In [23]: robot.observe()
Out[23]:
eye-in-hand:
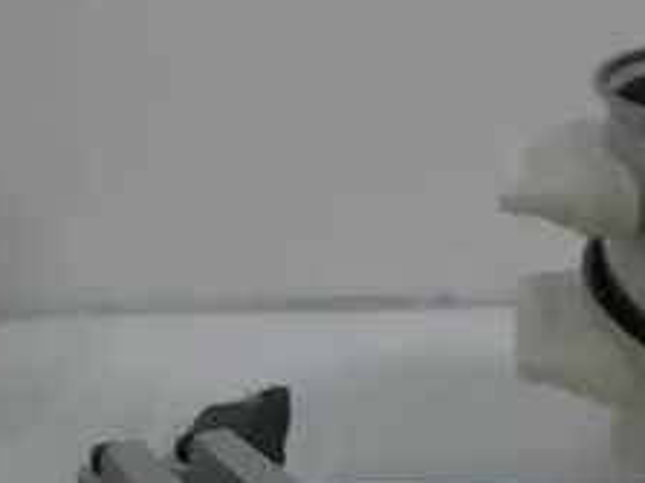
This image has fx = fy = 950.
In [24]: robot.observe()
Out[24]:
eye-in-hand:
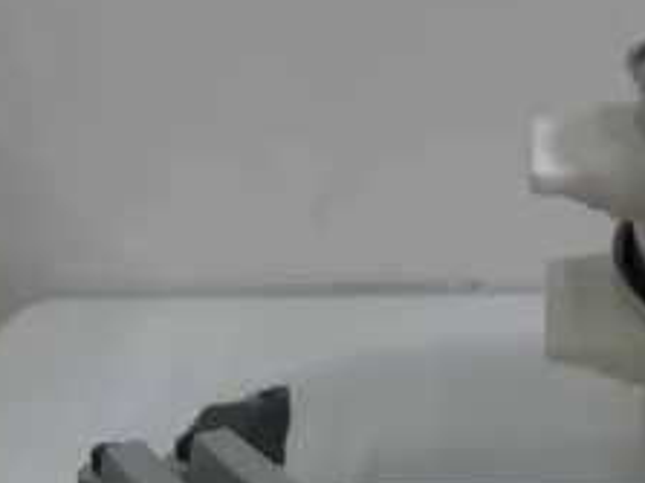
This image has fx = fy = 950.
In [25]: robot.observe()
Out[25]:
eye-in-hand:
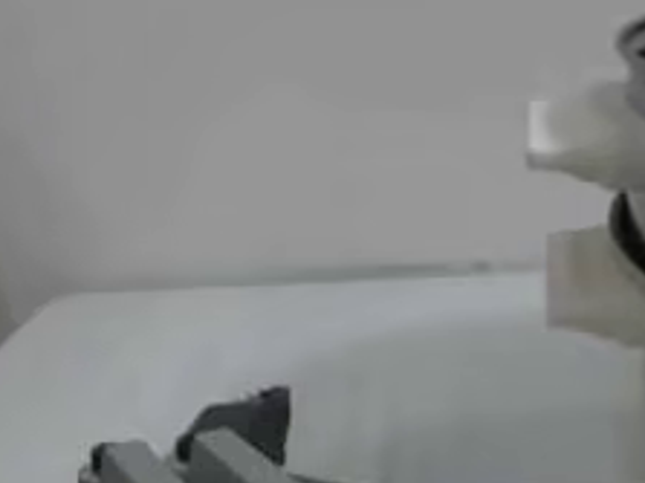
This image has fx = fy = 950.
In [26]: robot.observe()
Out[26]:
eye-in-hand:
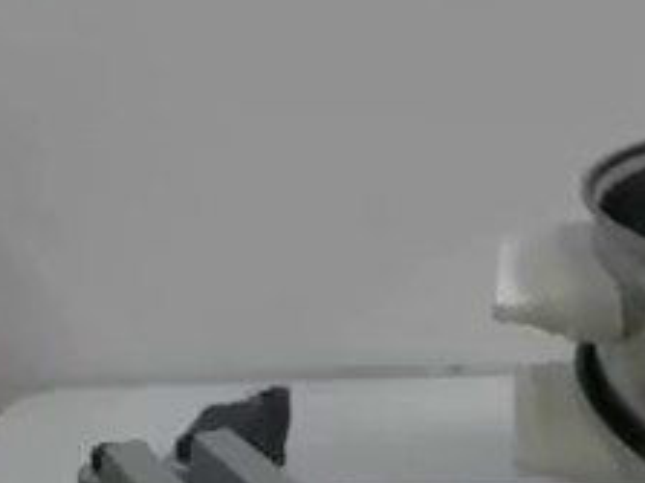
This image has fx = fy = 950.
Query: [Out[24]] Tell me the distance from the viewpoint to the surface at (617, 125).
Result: about 0.316m
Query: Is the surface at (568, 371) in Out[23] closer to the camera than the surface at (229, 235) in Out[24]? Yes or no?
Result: yes
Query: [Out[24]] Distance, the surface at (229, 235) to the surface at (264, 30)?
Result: about 0.155m
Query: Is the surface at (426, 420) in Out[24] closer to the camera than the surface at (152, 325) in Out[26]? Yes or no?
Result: yes
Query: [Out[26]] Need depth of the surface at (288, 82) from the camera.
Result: about 0.680m
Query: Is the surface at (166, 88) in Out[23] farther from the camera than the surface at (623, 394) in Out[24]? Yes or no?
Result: yes
